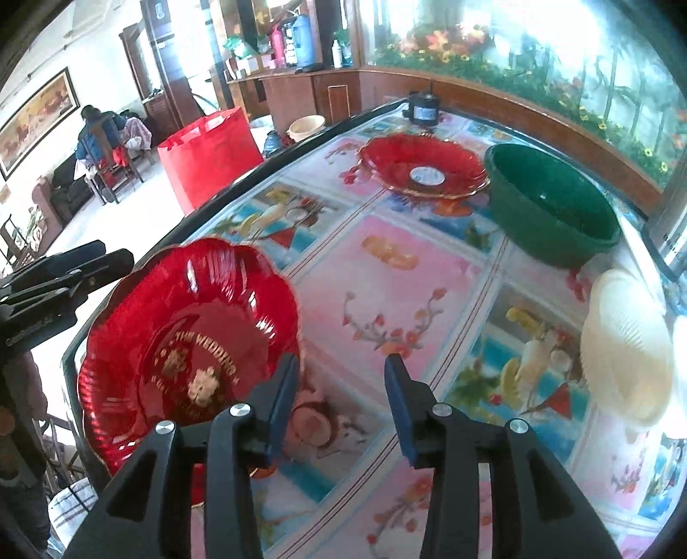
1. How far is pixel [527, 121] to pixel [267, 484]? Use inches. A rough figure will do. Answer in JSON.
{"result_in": 51}
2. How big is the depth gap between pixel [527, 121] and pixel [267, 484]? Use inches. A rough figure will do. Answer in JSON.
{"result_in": 23}
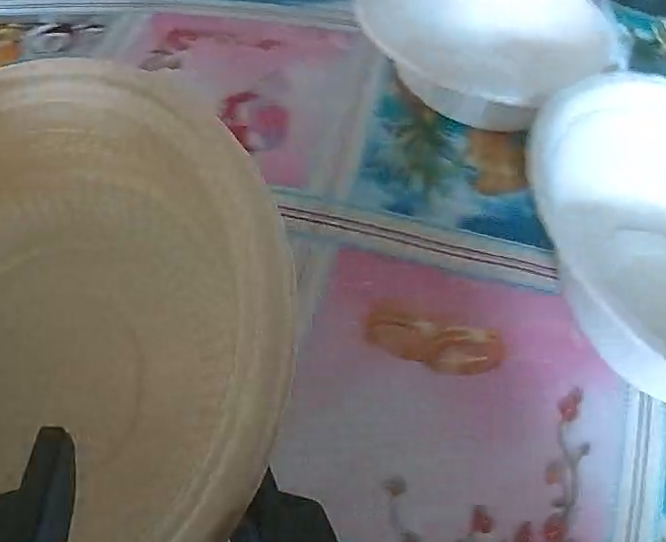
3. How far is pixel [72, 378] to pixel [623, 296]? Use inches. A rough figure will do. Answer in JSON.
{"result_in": 8}
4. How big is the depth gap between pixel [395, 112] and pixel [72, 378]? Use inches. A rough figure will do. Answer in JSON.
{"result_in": 6}
